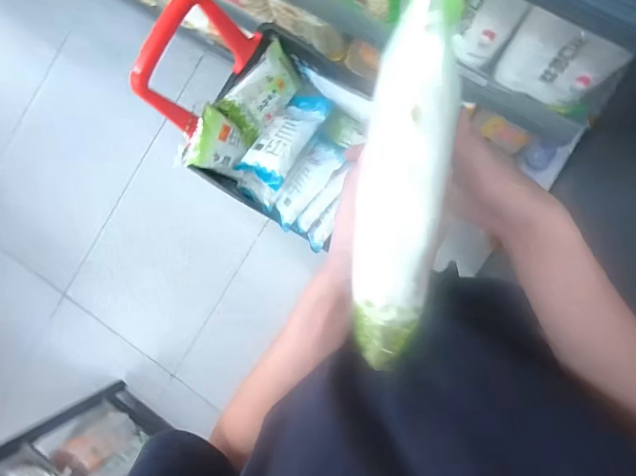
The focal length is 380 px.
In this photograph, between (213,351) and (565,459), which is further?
(213,351)

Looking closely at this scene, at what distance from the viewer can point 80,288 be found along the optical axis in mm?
1749

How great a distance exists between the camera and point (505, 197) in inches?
12.50

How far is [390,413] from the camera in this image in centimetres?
27.9

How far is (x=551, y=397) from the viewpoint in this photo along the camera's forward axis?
290mm

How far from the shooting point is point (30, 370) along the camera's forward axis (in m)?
1.819

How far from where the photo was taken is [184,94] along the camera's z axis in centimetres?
156.8

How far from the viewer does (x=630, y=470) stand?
8.54 inches

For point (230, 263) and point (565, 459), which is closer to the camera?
point (565, 459)

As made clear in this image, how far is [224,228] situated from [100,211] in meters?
1.062

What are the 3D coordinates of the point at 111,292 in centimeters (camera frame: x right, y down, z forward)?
(-96.4, 25.5, 176.3)

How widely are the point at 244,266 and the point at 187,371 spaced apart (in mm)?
543

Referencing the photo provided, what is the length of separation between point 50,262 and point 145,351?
2.637 ft

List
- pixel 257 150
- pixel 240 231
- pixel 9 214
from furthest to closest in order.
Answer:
1. pixel 9 214
2. pixel 240 231
3. pixel 257 150

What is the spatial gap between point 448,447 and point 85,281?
187.9 cm

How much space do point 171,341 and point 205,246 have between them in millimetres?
467

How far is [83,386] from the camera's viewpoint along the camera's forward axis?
5.872ft

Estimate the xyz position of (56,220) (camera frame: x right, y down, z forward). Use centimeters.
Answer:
(-137.3, -9.1, 198.7)

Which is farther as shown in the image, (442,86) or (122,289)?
(122,289)

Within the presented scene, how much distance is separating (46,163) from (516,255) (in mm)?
2405

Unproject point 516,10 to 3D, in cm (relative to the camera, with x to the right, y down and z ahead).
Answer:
(29.6, -34.1, 56.5)

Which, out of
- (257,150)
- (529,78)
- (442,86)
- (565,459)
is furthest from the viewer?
(257,150)

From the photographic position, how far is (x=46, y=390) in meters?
1.787
